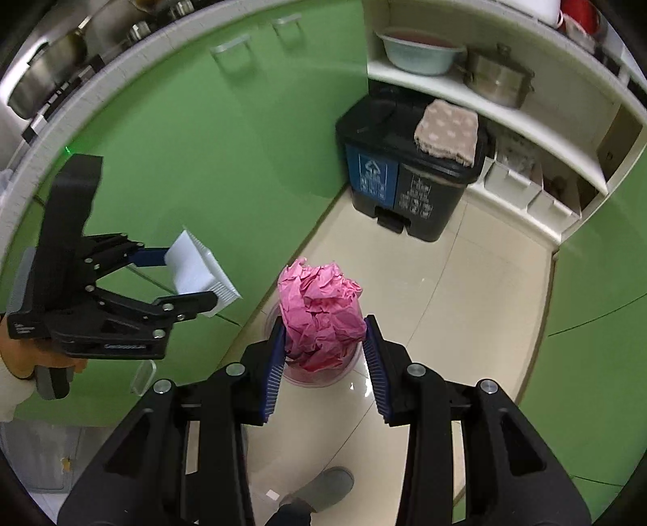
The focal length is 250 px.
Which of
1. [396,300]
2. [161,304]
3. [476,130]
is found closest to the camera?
[161,304]

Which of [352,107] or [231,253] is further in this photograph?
[352,107]

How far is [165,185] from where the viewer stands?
0.31 metres

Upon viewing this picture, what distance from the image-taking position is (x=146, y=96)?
0.665 ft

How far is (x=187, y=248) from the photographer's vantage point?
192mm

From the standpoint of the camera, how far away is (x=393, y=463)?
0.55m

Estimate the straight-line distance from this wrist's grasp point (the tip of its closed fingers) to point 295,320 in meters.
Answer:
0.02

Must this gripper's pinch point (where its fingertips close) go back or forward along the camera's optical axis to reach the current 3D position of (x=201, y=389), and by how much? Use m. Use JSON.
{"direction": "back", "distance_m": 0.062}

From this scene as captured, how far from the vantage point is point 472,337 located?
672 millimetres

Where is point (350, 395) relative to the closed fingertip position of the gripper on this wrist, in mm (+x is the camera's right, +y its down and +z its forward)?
(79, 359, 531)

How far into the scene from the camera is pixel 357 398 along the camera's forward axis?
654 millimetres

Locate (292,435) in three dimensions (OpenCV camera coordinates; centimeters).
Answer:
(-9.2, 52.8, 62.6)

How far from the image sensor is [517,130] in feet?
1.62

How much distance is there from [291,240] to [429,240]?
0.48m

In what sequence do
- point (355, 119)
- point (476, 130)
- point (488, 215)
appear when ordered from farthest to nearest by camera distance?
point (488, 215) > point (355, 119) > point (476, 130)

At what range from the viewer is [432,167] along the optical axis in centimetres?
51.7

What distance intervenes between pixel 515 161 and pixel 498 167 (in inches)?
4.47

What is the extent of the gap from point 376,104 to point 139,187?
680 mm

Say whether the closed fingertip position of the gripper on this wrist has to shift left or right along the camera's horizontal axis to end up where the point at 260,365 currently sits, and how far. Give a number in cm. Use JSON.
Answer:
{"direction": "left", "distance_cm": 2.3}

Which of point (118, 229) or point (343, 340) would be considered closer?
point (343, 340)

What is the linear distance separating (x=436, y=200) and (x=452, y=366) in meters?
0.50

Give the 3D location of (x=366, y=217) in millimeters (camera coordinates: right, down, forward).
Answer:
(161, -168, 911)

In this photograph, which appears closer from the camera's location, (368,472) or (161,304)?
(161,304)

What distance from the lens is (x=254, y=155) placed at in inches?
17.64

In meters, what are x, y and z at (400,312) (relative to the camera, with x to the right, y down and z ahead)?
(0.242, 0.156, 0.747)

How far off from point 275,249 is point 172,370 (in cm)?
44.1

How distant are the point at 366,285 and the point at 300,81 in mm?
620
